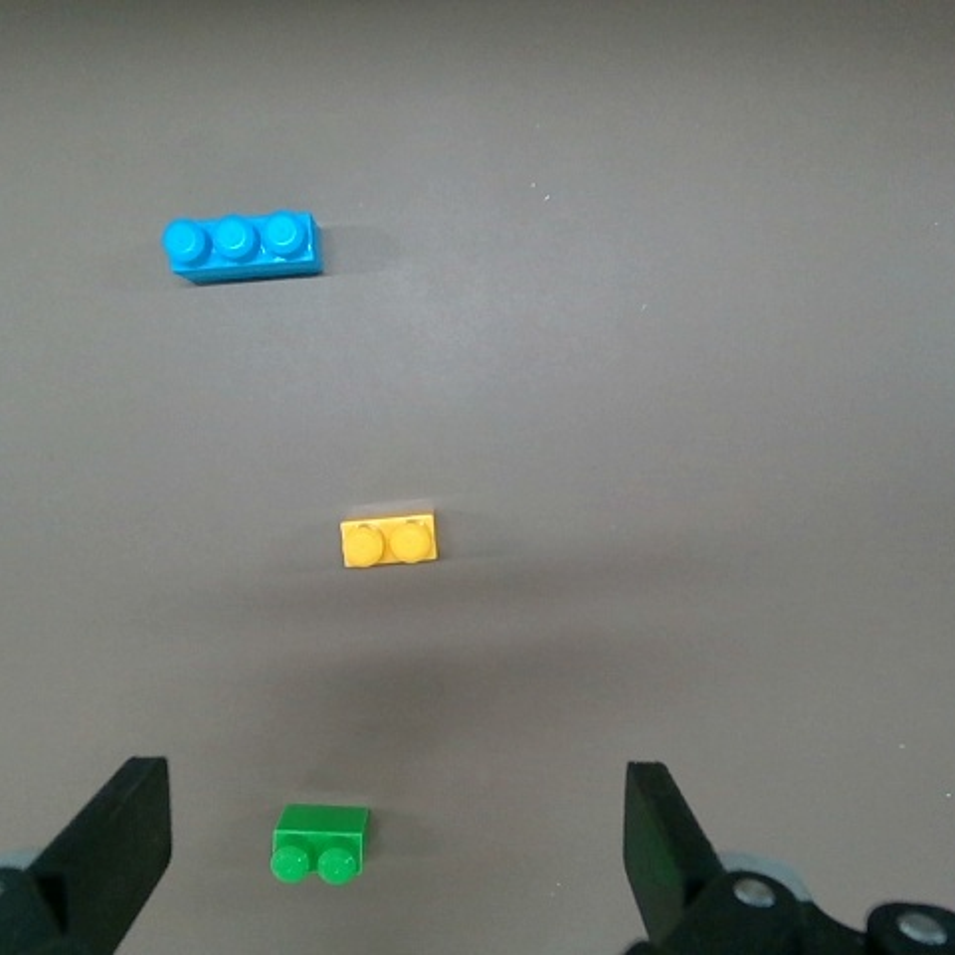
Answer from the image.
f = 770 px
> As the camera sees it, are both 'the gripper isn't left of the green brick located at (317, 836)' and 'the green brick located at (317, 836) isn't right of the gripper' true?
yes
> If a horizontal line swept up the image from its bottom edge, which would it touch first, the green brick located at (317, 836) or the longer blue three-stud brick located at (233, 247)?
the green brick
